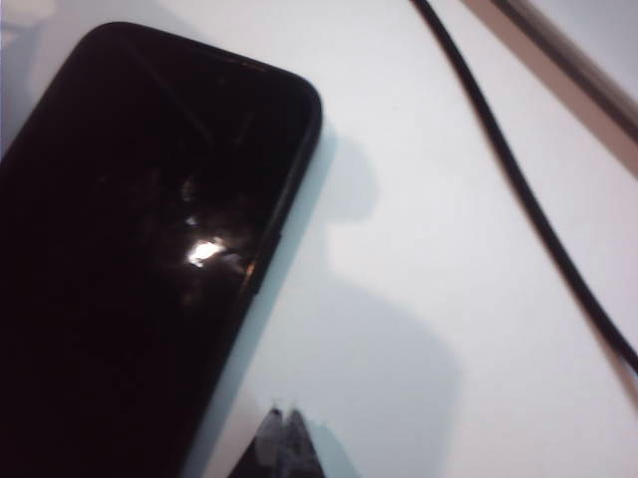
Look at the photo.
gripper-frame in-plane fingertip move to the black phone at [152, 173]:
4.0 centimetres left, then 3.1 centimetres up
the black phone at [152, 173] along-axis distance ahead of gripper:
5.5 centimetres
